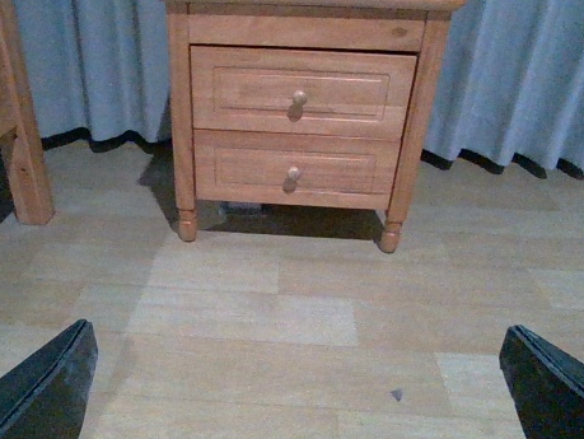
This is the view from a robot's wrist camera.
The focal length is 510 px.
* **depth reading for point (377,191):** 36.2in
* **camera depth of point (417,354):** 31.2in
* **sensor-to-point (416,112) distance:** 33.7in
* **closest to lens, point (518,124) or point (262,383):** point (262,383)
* **point (377,191) to point (28,322) dist:** 24.8in
* **distance from camera to point (467,34):** 44.4in
* **distance camera to point (28,322):** 30.7in
